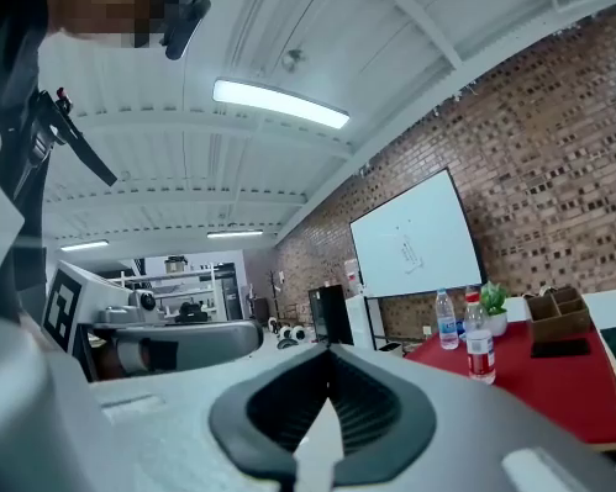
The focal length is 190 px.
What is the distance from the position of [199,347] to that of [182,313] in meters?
3.35

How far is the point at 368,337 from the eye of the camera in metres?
1.95

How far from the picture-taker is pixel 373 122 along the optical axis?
6.843 feet

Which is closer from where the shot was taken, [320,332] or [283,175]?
[320,332]

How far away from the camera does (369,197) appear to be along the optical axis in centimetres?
224.3

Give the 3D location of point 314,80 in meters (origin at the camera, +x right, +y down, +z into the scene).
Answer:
(0.019, -1.632, 1.500)

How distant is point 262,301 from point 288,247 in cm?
224.7

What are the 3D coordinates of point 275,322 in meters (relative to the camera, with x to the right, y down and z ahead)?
(-0.962, 2.212, 5.170)

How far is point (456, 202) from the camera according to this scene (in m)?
1.10

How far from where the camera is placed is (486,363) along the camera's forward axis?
0.26 m

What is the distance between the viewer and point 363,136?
2.30 metres

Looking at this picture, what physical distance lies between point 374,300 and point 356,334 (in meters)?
0.51

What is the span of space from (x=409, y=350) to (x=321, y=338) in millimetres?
1374

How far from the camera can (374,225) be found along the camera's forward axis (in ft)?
5.97

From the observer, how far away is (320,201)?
3.27 meters

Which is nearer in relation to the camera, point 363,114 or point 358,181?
point 363,114

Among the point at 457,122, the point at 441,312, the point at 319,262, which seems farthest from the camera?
the point at 319,262

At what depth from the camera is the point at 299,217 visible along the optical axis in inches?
158.72

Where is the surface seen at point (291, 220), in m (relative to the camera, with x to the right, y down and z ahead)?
(-0.380, -0.608, 4.356)

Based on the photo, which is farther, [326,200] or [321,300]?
[326,200]

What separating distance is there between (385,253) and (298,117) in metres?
1.83

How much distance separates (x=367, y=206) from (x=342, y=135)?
106.6cm

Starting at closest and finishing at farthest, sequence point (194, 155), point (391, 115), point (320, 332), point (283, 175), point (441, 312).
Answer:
point (441, 312), point (391, 115), point (194, 155), point (320, 332), point (283, 175)
